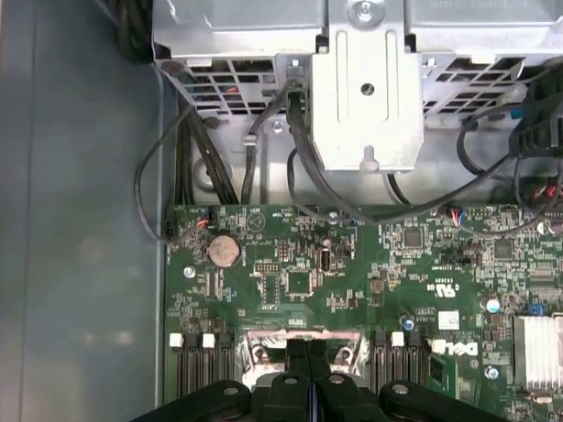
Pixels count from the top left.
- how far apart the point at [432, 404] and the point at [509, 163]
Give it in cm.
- Around 19.1 centimetres.
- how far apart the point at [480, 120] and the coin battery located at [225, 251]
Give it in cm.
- Around 19.9 centimetres.
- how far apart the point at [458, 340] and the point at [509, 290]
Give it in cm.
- Around 4.6 centimetres.
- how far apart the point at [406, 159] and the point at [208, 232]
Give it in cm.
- Around 13.7 centimetres.
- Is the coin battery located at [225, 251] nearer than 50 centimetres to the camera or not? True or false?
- true
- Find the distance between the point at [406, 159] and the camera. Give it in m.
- The depth is 0.158 metres.
